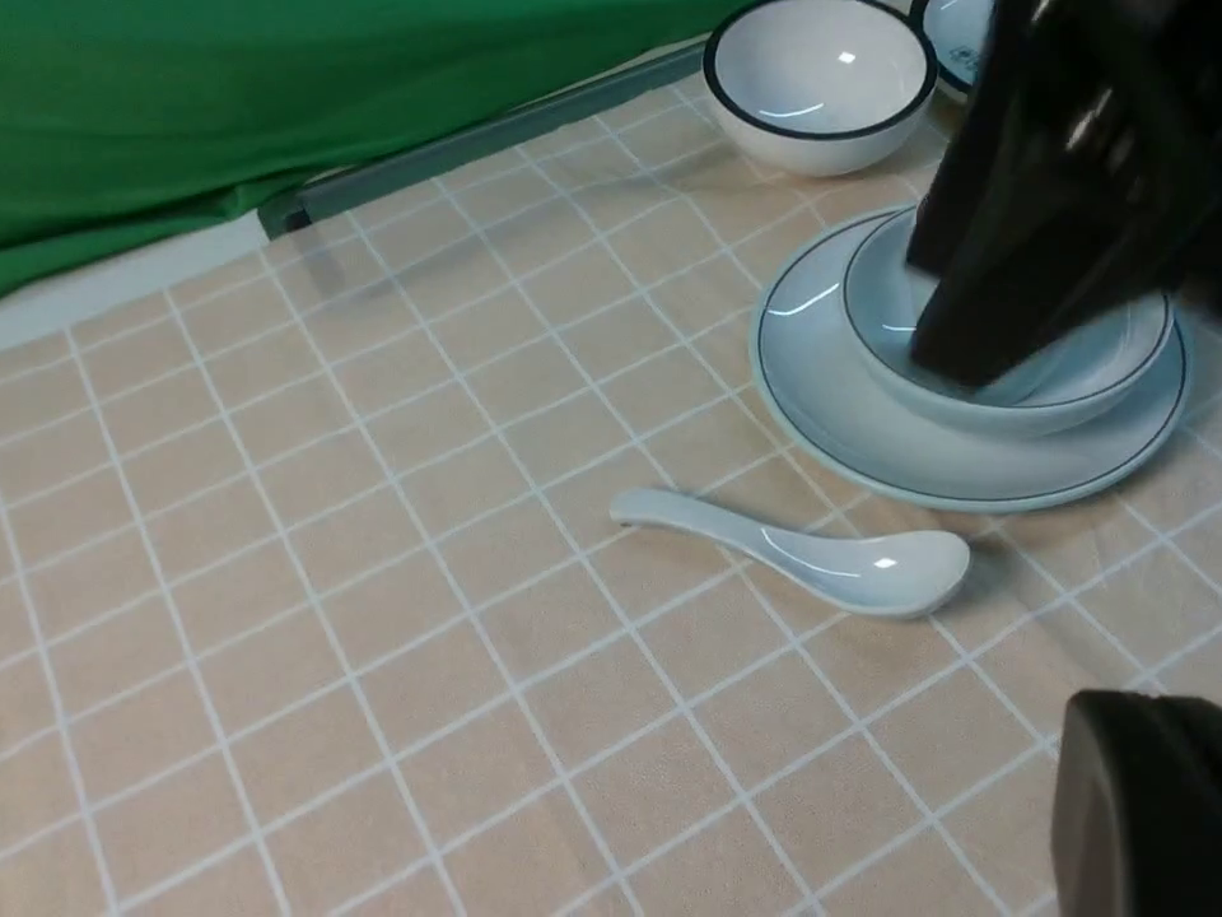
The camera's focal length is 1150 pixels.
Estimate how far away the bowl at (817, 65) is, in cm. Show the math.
True span: about 10.6 cm
Edges: (709, 88), (933, 88)
Span in pixels = 933 - 709 = 224 px
Depth = focal length * true span / span in pixels = 1150 * 10.6 / 224 = 54.4 cm
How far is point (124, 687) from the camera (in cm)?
42.3
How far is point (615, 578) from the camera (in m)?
0.442
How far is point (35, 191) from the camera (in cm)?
55.0
